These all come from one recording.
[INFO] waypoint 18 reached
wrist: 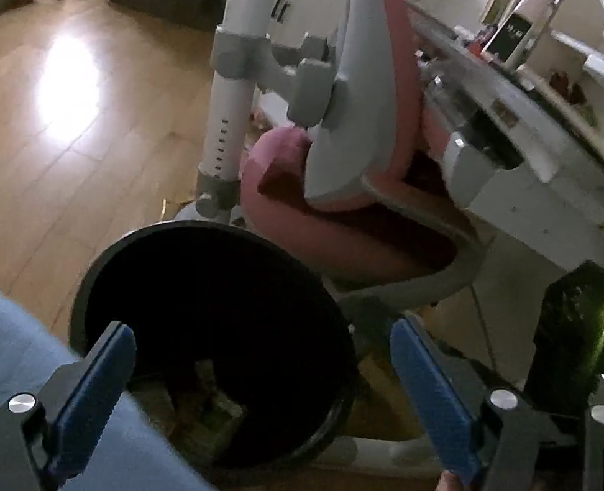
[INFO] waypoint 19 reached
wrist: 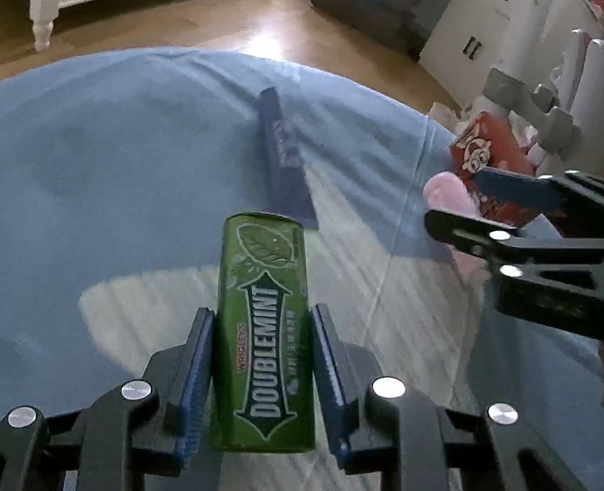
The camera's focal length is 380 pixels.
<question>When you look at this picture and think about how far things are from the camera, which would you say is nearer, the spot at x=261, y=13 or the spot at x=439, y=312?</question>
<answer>The spot at x=439, y=312, I think.</answer>
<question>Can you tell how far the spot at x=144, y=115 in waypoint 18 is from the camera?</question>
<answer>I'd say 1.265 m.</answer>
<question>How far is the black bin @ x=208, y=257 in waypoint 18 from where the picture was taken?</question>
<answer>Depth: 0.433 m.</answer>
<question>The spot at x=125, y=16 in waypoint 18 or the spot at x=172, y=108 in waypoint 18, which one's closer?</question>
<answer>The spot at x=172, y=108 in waypoint 18 sits closer.</answer>
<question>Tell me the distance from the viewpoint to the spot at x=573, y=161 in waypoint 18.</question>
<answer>0.207 m.</answer>
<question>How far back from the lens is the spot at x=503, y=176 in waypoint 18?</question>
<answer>I'd estimate 0.326 m.</answer>
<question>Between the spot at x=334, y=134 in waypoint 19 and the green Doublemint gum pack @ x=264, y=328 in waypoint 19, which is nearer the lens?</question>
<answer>The green Doublemint gum pack @ x=264, y=328 in waypoint 19 is closer.</answer>
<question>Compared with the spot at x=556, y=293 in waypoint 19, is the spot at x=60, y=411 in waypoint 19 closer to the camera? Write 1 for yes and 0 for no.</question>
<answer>1</answer>
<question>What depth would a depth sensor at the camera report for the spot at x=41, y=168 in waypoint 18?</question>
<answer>Depth: 0.877 m.</answer>
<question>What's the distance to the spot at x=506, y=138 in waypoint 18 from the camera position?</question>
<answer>Roughly 0.344 m from the viewpoint.</answer>
